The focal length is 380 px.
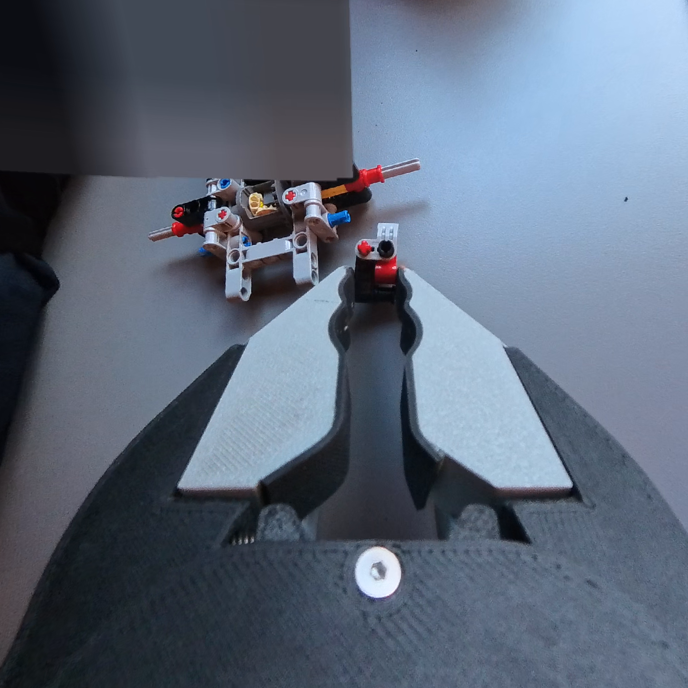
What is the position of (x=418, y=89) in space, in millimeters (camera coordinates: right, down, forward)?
(36, -123, 171)

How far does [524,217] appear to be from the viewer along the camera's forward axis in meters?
0.141

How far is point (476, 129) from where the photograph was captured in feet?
0.511

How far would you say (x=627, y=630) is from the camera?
0.046m

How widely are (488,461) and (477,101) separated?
0.531 ft

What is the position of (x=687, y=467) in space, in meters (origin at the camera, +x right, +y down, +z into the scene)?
(0.103, 0.036, 0.110)

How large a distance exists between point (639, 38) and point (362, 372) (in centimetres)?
17.8

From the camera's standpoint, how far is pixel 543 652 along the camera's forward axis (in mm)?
45

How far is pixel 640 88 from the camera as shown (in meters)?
0.133

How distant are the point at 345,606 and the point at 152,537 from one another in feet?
0.102

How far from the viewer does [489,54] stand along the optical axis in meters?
0.160

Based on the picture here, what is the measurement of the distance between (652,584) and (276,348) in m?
0.080

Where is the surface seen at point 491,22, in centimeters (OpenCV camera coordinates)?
(7.1, -15.3, 16.3)

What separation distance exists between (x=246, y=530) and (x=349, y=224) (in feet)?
0.444

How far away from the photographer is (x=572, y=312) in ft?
0.423

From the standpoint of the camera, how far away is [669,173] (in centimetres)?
12.5

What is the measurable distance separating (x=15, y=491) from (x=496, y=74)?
0.301 m

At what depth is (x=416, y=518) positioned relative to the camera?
13.7 cm
